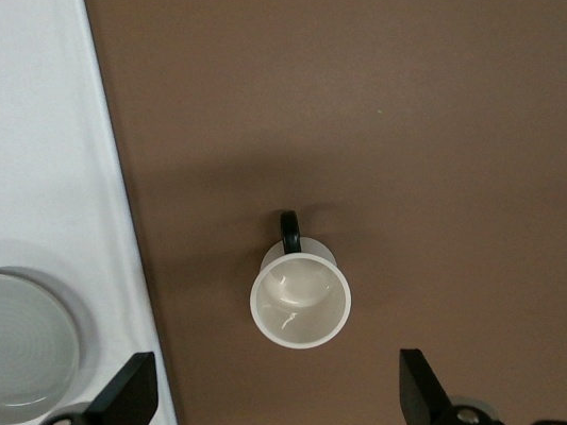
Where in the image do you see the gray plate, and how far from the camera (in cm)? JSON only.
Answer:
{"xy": [11, 346], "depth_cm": 48.9}

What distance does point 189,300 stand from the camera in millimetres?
480

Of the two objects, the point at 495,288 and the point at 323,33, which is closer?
the point at 323,33

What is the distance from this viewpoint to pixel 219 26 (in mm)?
420

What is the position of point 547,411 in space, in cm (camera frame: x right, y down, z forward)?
(32.9, 24.9, 49.4)

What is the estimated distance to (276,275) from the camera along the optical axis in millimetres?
467

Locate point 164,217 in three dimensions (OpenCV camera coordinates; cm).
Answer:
(-13.1, 0.5, 46.1)

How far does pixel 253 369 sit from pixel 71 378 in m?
0.21

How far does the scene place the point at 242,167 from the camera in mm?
448

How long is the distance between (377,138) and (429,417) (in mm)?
358

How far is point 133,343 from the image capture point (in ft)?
1.61

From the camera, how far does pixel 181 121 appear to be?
44.1 cm

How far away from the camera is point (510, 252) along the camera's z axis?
0.46m

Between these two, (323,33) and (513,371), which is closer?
(323,33)

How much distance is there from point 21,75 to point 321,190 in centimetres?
33.4

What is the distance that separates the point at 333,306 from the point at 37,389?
36.5 cm

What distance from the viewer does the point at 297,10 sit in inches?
16.32

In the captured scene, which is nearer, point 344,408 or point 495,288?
point 495,288
